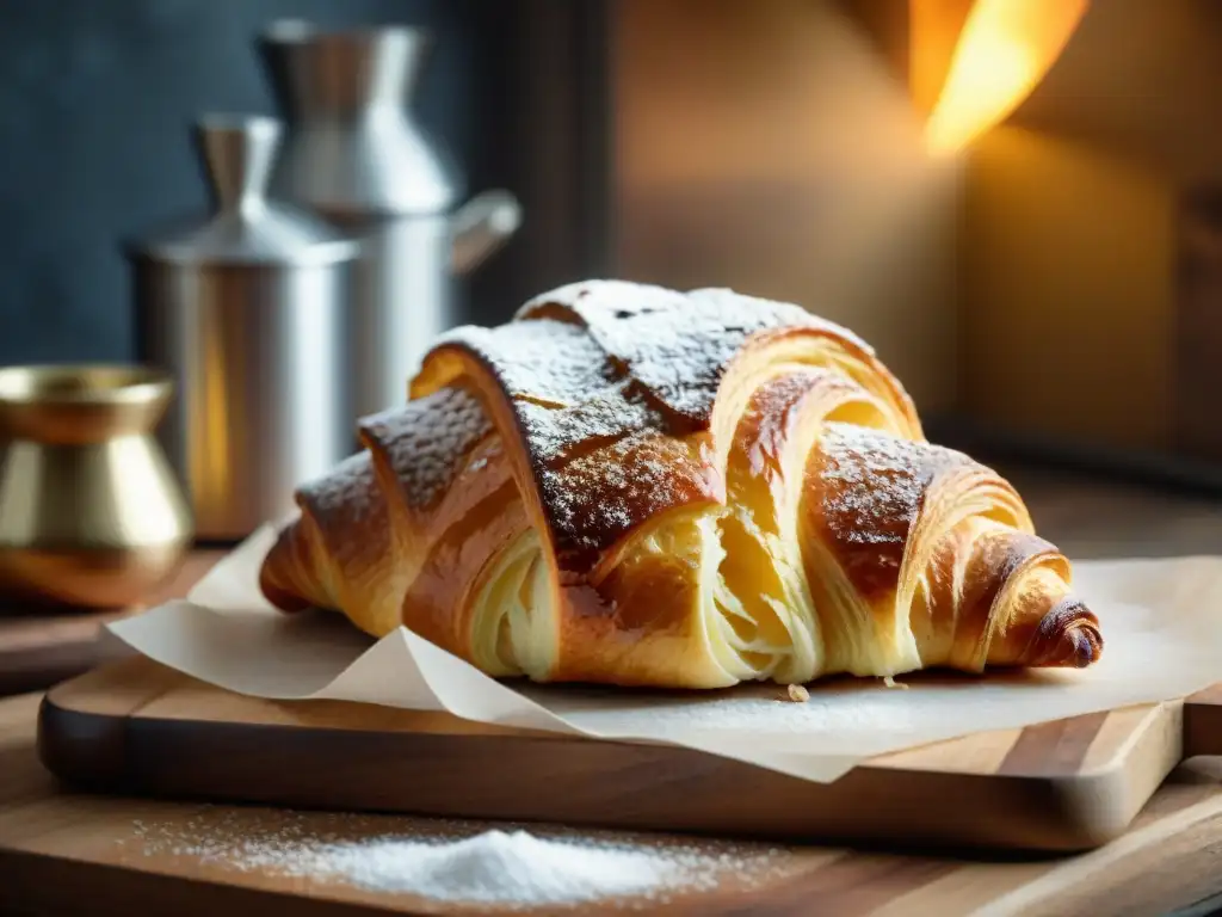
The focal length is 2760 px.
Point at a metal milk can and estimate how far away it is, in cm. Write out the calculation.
Location: (380, 190)
Opposite edges: (333, 32), (406, 395)
Apparent size = √((406 - 333)² + (395 - 32)²) = 370 px
Actual size ≈ 11.7 cm
Depth = focal length × actual size / apparent size = 2760 × 11.7 / 370 = 87.3 cm
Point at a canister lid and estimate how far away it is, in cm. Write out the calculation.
Location: (246, 208)
Opposite edges: (197, 142), (337, 262)
Apparent size = √((337 - 197)² + (262 - 142)²) = 184 px
Actual size ≈ 5.4 cm
Depth = focal length × actual size / apparent size = 2760 × 5.4 / 184 = 81.0 cm
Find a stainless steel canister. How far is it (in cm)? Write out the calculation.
Location: (246, 336)
Opposite edges: (235, 118), (257, 525)
Apparent size = √((257 - 235)² + (525 - 118)²) = 408 px
Actual size ≈ 12.1 cm
Depth = focal length × actual size / apparent size = 2760 × 12.1 / 408 = 81.9 cm
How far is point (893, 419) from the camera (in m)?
0.683
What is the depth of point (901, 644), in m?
0.630
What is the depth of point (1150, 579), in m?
0.700
